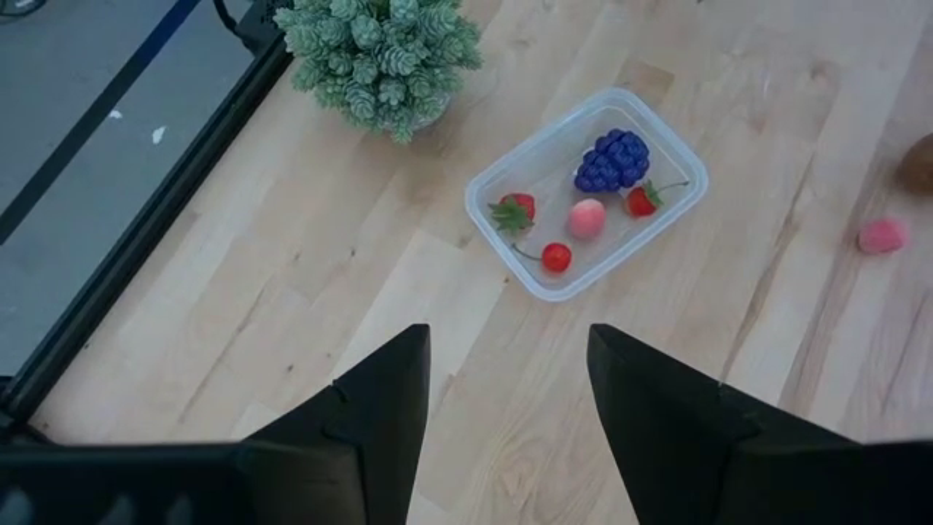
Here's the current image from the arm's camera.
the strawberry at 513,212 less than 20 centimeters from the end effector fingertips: no
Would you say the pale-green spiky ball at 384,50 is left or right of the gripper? left
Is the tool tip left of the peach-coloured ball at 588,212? yes
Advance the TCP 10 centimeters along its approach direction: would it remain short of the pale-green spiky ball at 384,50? yes
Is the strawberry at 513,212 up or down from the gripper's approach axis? down
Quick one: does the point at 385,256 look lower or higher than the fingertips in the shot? higher
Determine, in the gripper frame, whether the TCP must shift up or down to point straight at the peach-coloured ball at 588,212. down
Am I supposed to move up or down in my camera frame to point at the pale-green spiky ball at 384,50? up
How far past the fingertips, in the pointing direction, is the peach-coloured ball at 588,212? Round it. 29 centimeters
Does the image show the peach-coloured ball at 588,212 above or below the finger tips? above
